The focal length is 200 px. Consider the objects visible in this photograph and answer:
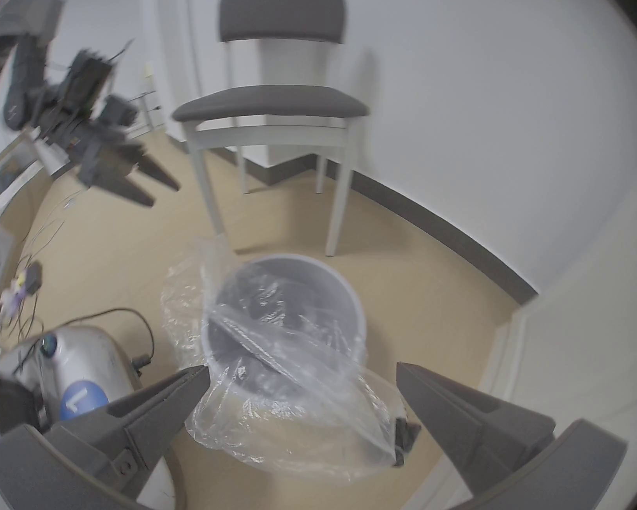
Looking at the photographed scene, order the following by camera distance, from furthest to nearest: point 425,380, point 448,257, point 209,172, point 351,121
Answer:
point 209,172
point 448,257
point 351,121
point 425,380

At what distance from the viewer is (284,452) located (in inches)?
11.77

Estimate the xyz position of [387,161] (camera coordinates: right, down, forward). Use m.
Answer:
(0.280, -0.373, 0.758)

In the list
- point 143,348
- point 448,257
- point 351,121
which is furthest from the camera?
point 448,257

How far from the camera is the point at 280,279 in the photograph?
0.357 meters

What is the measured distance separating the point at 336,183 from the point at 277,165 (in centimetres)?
29.5

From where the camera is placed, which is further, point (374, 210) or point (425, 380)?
point (374, 210)

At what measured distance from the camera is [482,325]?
0.533m

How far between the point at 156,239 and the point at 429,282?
3.321ft

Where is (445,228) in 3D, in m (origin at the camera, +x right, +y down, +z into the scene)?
(0.498, -0.107, 0.726)

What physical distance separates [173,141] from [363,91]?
4.782 ft

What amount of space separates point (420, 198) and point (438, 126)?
274mm

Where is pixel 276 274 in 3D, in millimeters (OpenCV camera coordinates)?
(-73, 34, 348)

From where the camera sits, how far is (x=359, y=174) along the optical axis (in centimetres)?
87.4

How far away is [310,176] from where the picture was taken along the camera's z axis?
99.5 cm

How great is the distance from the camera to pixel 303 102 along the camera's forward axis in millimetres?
315

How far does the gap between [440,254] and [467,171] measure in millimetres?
314

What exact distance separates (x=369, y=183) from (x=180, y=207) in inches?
33.54

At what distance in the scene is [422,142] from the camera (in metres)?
0.624

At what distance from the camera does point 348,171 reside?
45.0 centimetres

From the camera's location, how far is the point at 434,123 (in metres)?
0.558

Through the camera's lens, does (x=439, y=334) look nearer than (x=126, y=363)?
No

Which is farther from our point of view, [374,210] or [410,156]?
[374,210]
